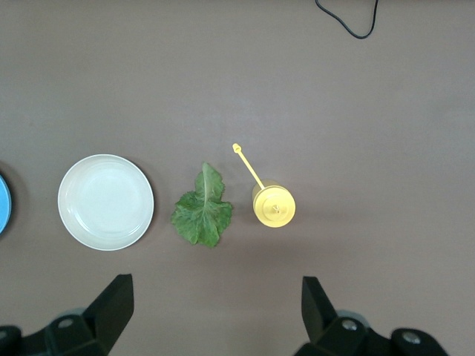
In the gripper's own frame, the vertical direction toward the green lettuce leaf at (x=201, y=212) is down.
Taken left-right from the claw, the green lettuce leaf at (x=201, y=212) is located 6.2 cm left.
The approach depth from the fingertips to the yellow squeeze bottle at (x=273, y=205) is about 26.2 cm.
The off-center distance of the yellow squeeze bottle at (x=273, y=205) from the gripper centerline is 6.4 cm right.
